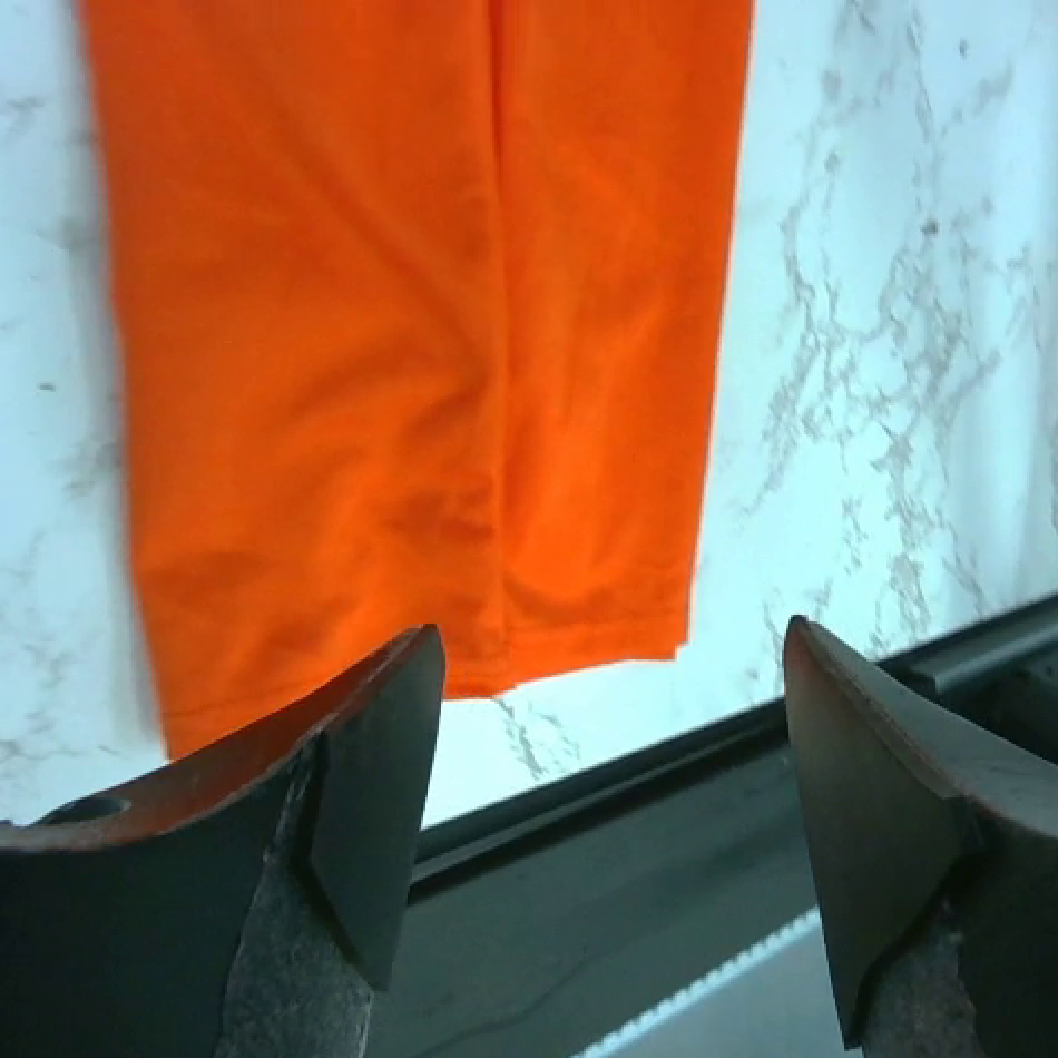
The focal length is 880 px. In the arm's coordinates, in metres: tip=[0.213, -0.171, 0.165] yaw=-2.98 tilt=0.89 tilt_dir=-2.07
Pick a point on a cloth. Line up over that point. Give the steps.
Cloth: at (419, 232)
Spot straight below the gripper: (315, 512)
Gap right in the picture ≈ 0.034 m
Gap up in the picture ≈ 0.084 m
Picture right, in the arm's axes = (cos(yaw), sin(yaw)) = (cos(-2.98), sin(-2.98)) = (-0.987, -0.161)
Picture up, in the arm's axes = (-sin(yaw), cos(yaw)) = (0.161, -0.987)
Move = gap right · picture right + gap up · picture up = 0.034 · (-0.987, -0.161) + 0.084 · (0.161, -0.987) = (-0.020, -0.088) m
Goal = tip + move = (0.213, -0.171) + (-0.020, -0.088) = (0.193, -0.259) m
Distance to move = √((-0.020)² + (-0.088)²) = 0.090 m
Already lined up (within 0.02 m)? 0.090 ≥ 0.02, so no
